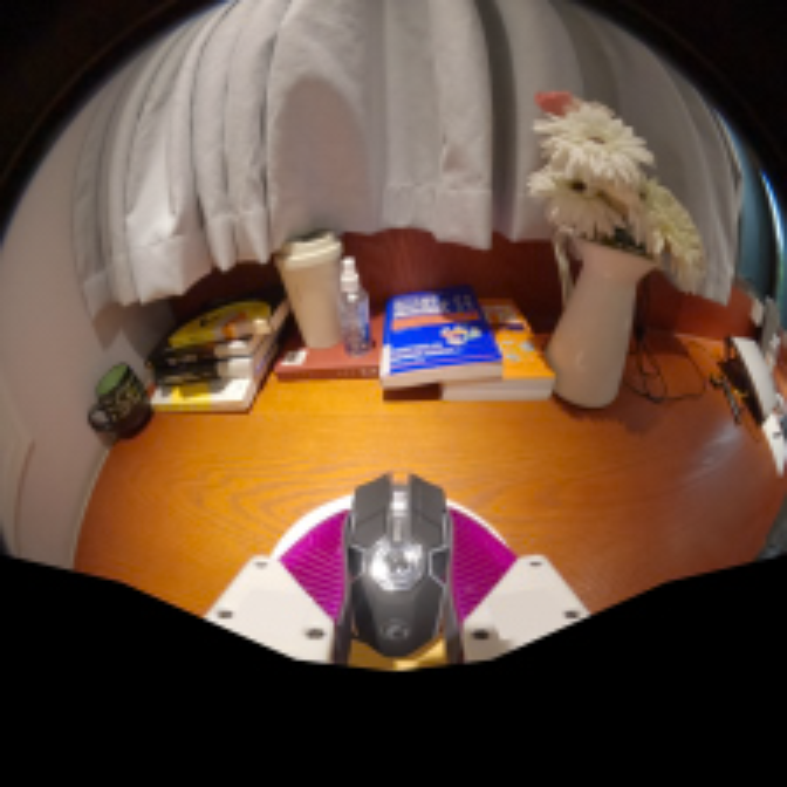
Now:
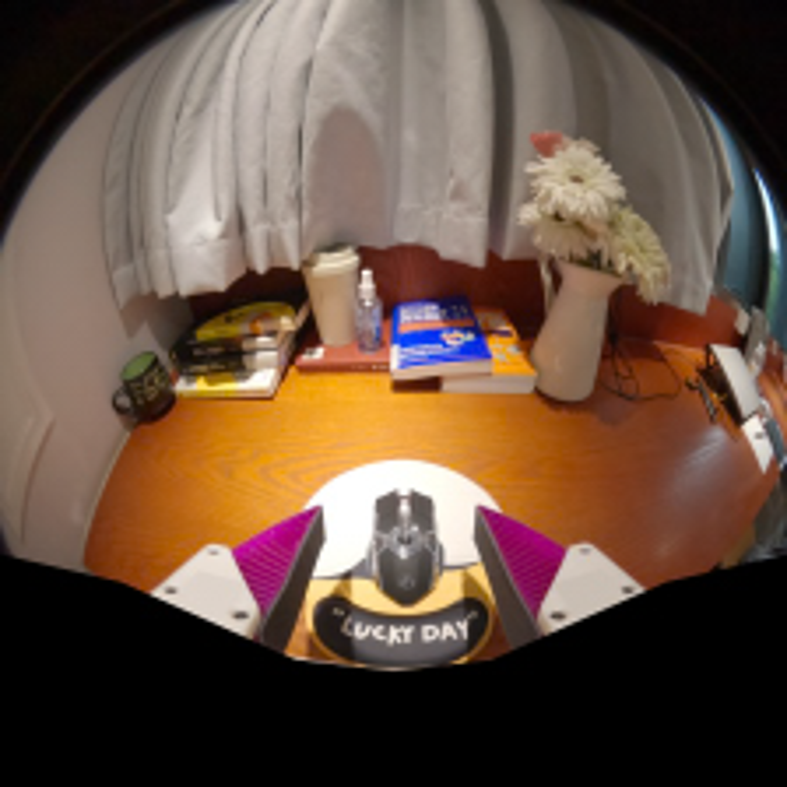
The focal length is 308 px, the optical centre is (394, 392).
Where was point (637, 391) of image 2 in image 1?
[665, 392]
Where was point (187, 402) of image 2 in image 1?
[163, 416]
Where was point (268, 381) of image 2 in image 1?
[243, 391]
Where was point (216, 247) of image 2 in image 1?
[171, 245]
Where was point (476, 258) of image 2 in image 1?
[478, 238]
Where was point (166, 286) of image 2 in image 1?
[128, 293]
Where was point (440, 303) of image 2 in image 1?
[440, 295]
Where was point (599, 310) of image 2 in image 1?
[626, 300]
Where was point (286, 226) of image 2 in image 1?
[249, 214]
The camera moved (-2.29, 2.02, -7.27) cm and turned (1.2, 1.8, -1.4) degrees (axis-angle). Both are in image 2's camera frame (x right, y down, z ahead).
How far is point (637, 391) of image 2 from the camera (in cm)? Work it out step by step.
Match in image 1: (665, 392)
Lens distortion: too large to triangulate
Depth by eye ≈ 45.2 cm
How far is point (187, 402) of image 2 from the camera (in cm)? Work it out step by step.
Match in image 1: (163, 416)
Lens distortion: too large to triangulate
Depth by eye ≈ 46.2 cm
